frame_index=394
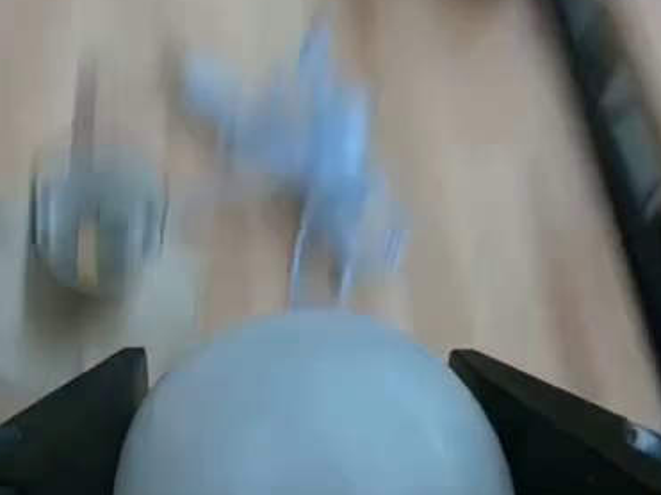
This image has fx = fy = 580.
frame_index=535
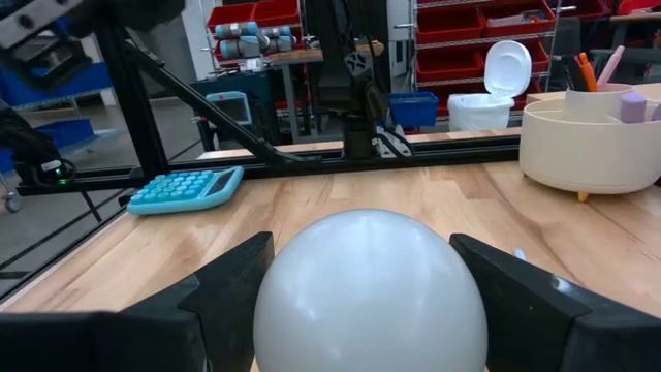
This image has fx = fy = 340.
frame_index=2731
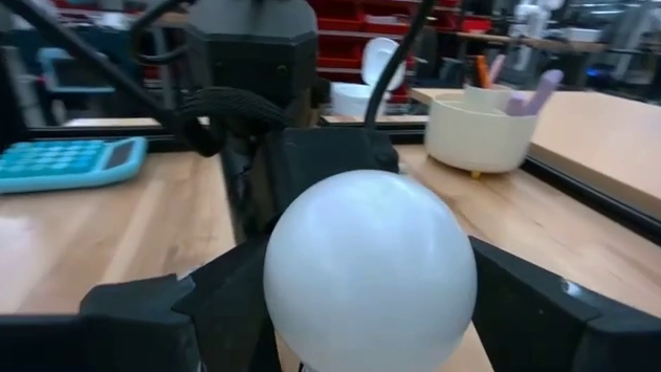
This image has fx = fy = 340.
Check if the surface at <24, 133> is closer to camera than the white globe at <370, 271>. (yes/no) No
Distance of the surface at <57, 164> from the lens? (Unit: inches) 14.1 inches, roughly.
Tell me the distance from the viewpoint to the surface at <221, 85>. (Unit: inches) Roughly 5.8 inches from the viewpoint.
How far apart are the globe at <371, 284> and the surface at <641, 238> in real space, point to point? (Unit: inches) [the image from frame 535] Just about 12.1 inches.
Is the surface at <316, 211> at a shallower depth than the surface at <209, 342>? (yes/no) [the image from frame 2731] No
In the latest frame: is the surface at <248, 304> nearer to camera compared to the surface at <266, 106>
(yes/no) Yes
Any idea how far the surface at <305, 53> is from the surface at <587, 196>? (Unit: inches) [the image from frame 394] It's about 8.4 inches.
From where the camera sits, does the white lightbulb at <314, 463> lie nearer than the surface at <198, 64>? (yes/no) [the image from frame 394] Yes
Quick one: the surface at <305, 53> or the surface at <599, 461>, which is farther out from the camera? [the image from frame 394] Looks like the surface at <305, 53>.
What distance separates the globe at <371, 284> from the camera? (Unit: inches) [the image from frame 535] I'd say 3.1 inches.
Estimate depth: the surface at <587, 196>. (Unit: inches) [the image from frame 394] Roughly 16.1 inches from the viewpoint.
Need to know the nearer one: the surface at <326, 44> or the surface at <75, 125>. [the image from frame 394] The nearer one is the surface at <75, 125>.
